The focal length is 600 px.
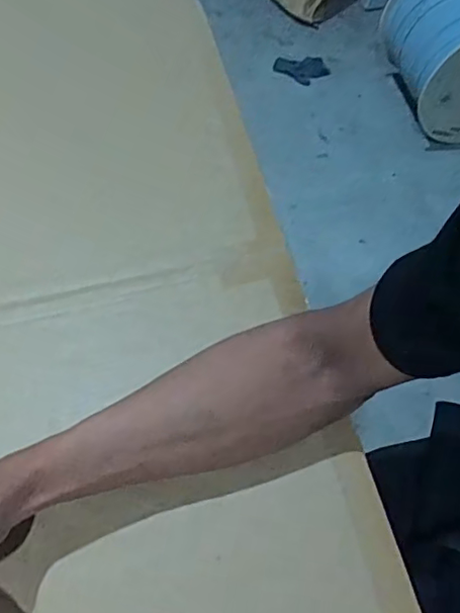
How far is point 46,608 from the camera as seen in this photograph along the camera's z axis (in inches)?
15.68

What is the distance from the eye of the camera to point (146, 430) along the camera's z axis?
0.403 metres

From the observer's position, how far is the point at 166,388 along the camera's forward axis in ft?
1.360

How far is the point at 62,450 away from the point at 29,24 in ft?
1.623

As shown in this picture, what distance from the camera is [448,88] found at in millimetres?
1513

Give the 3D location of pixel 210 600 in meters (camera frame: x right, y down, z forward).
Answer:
(-0.013, 0.201, 0.407)

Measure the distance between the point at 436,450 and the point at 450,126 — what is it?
4.254 feet

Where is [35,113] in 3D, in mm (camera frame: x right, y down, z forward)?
(-235, -233, 720)

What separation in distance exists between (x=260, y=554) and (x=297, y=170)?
130.9cm

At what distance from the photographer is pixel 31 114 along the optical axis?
72.3 cm

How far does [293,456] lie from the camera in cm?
45.1

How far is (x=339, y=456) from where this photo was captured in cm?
44.7

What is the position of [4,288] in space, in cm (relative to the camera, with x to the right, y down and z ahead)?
(-20.8, -1.6, 54.5)

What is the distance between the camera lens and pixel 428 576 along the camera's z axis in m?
0.445

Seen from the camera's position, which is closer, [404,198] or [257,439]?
[257,439]

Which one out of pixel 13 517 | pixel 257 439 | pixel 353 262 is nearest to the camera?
pixel 13 517

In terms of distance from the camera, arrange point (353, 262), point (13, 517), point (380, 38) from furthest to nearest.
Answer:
point (380, 38) > point (353, 262) > point (13, 517)

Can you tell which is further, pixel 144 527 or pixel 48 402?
pixel 48 402

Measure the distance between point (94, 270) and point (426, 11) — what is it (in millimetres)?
1340

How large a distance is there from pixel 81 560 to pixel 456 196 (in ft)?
4.560

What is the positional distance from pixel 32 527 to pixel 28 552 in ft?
0.055

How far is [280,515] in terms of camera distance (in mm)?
432

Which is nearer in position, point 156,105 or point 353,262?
point 156,105
